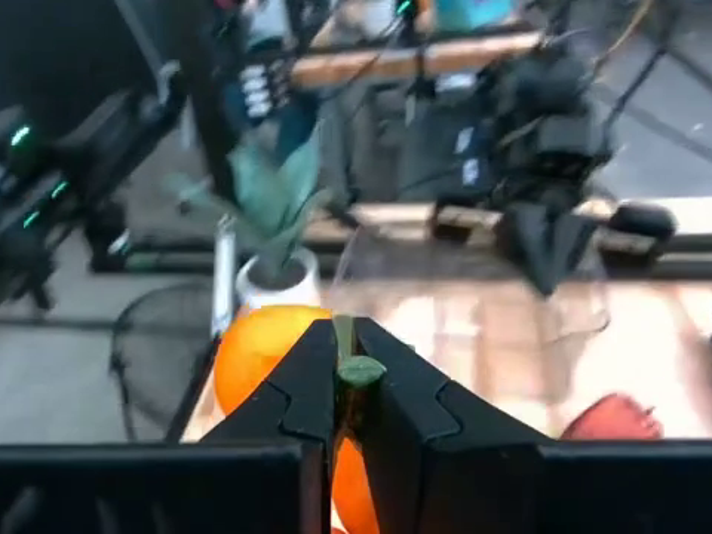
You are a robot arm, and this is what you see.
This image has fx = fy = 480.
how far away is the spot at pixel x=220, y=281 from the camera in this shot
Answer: The depth is 0.62m.
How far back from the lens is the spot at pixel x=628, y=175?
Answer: Its depth is about 2.29m.
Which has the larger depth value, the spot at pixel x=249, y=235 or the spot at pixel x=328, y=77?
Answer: The spot at pixel x=328, y=77 is deeper.
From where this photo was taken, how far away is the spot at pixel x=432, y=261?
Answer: 0.68m or so.
